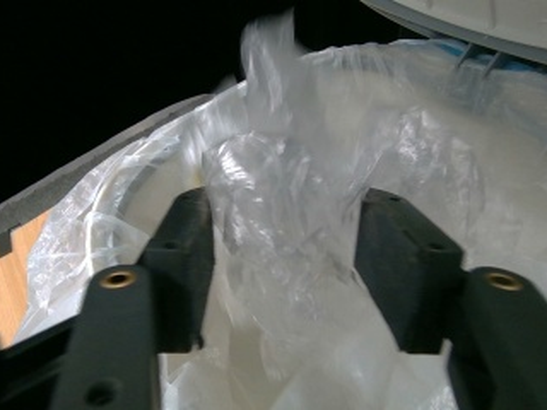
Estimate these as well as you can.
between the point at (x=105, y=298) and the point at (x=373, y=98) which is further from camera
point at (x=373, y=98)

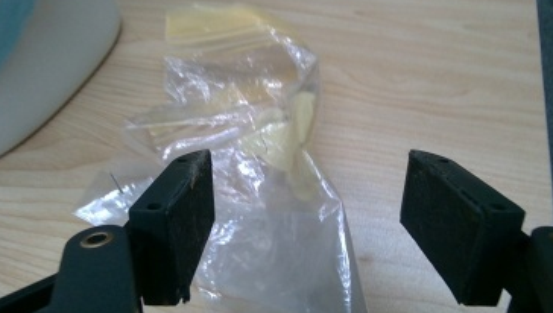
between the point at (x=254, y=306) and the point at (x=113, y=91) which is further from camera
point at (x=113, y=91)

